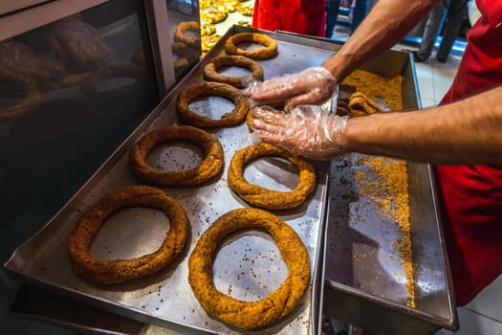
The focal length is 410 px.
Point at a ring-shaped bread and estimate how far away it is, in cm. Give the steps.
Location: (266, 303)
Edges: (189, 271), (309, 269)
Size in pixels = sqrt((309 - 189)^2 + (271 - 269)^2) = 120 px
Physical size ≈ 16.7 cm
Depth = focal length * physical size / size in pixels = 410 * 16.7 / 120 = 57.1 cm
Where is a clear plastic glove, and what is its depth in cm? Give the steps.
Location: (301, 130)
Edges: (252, 122), (342, 137)
Size in pixels = sqrt((342 - 252)^2 + (137 - 122)^2) = 91 px
Physical size ≈ 16.3 cm
Depth = focal length * physical size / size in pixels = 410 * 16.3 / 91 = 73.4 cm
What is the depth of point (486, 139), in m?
0.492
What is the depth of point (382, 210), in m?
0.807
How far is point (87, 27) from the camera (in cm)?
63.3
